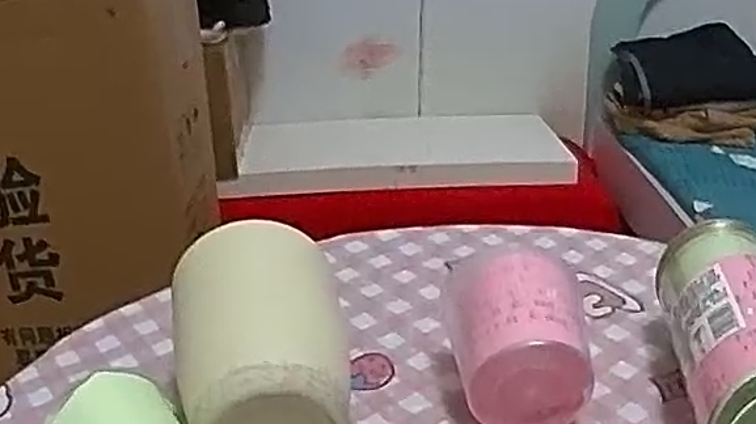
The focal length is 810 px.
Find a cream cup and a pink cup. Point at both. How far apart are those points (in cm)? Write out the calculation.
Cream cup: pixel (262, 367), depth ≈ 29.9 cm
Pink cup: pixel (514, 343), depth ≈ 32.8 cm
Offset in the image plane ≈ 10.0 cm
Depth offset = 32.8 - 29.9 = 2.9 cm
Straight-line distance = sqrt(offset in the image plane^2 + depth offset^2) = sqrt(10.0^2 + 2.9^2) = 10.4 cm
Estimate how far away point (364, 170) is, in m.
1.476
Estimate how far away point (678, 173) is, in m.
1.336
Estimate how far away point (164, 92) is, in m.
1.002
